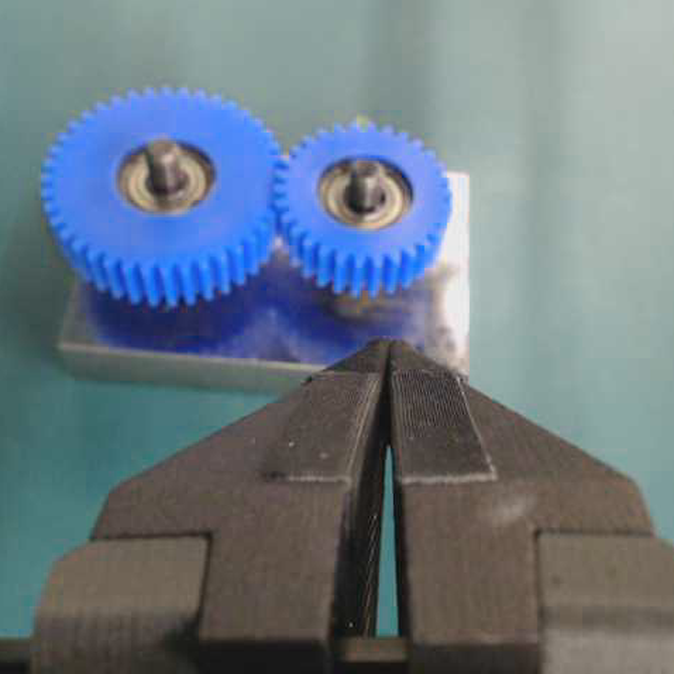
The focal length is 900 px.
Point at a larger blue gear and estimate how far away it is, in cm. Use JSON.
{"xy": [157, 258], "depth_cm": 27.9}
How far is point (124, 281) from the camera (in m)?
0.280
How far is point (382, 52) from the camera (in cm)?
43.6
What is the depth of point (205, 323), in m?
0.321
